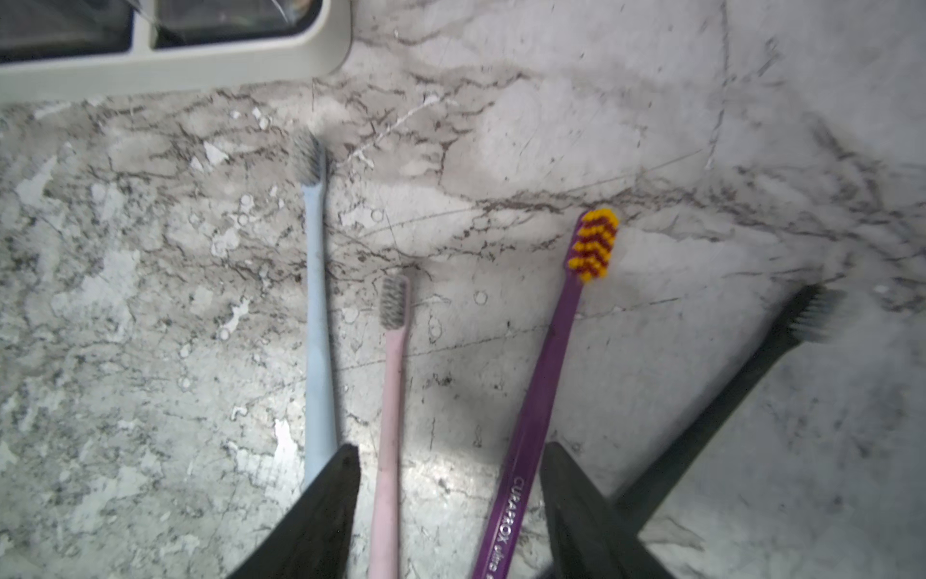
- What move in the plane normal to the approach direction makes the tool tip face the light blue toothbrush at pixel 316,300 head-on?
[A] 2.2 inches left; 0.8 inches up
[B] 2.2 inches right; 0.8 inches up
[C] 2.2 inches left; 0.8 inches down
[D] 2.2 inches right; 0.8 inches down
- [A] 2.2 inches left; 0.8 inches up
- If I wanted my jaws lined up with the purple toothbrush at pixel 540,401, how far would I slide sideways?
[A] 1.3 inches left
[B] 1.3 inches right
- [B] 1.3 inches right
- Q: how far are the fingertips from the pink toothbrush at pixel 394,401?
[A] 0.5 inches
[B] 3.1 inches
[C] 1.0 inches
[D] 1.7 inches
- [D] 1.7 inches
- sideways offset the black toothbrush at pixel 726,401 vs gripper
[A] 4.0 inches left
[B] 4.0 inches right
- [B] 4.0 inches right
